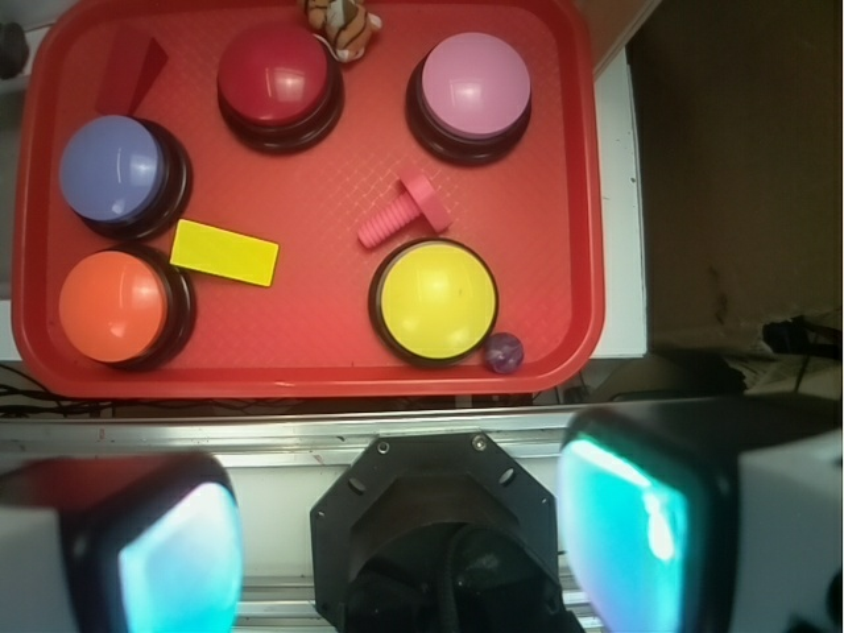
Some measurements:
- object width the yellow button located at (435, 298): 8.0 cm
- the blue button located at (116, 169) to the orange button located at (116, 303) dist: 8.4 cm
